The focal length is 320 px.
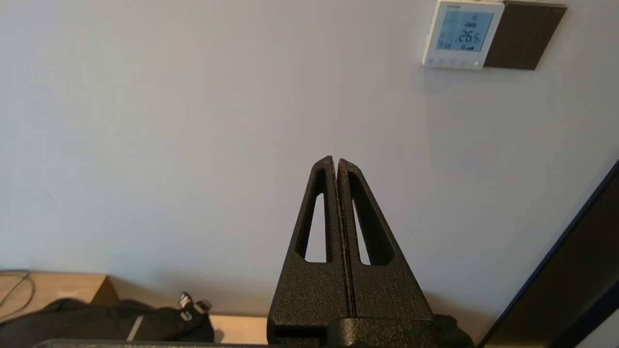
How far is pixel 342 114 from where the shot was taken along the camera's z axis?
1.678 feet

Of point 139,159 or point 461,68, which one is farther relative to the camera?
point 139,159

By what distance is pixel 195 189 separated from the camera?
0.596 m

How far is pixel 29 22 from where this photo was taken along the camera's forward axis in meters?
0.426

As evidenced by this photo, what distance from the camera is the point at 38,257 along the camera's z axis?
2.347ft

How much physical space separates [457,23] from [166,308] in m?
0.751

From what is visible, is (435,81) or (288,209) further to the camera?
(288,209)

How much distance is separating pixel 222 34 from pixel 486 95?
0.411 meters

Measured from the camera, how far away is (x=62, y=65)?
45.9 centimetres

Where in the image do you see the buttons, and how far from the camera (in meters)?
(452,62), 0.448 meters

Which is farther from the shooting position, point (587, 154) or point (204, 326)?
point (204, 326)

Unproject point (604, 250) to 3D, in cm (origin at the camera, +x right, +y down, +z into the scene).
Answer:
(67.2, 16.5, 70.9)

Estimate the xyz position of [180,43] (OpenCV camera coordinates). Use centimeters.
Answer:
(-18.4, -19.2, 44.4)

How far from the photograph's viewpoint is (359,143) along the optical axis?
54.1 centimetres

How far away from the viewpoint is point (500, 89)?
1.594 ft

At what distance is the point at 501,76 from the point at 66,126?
0.701 metres

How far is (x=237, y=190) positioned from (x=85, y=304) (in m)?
0.378

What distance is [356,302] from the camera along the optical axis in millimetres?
71
